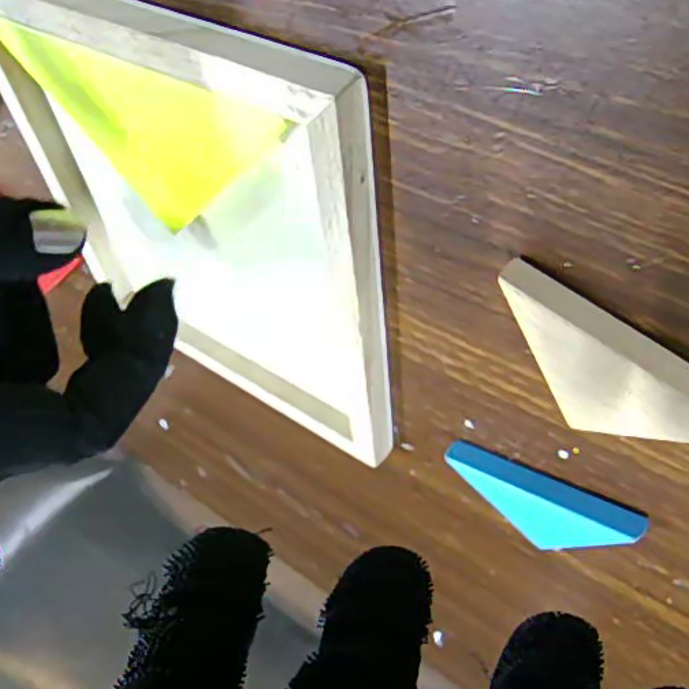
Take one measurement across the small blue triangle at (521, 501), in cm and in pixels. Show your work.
True span ≈ 5.8 cm
Endpoints: (460, 477), (625, 544)
Apparent span = sqrt((625 - 460)^2 + (544 - 477)^2) = 178 px
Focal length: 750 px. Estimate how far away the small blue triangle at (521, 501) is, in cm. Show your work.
Distance = focal length * true span / apparent span = 750 * 5.8 / 178 = 24.4 cm
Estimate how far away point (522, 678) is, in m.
0.120
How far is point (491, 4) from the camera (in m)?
0.138
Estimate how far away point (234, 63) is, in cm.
18.1
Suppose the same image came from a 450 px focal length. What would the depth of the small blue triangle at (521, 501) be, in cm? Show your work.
Distance = focal length * true span / apparent span = 450 * 5.8 / 178 = 14.7 cm
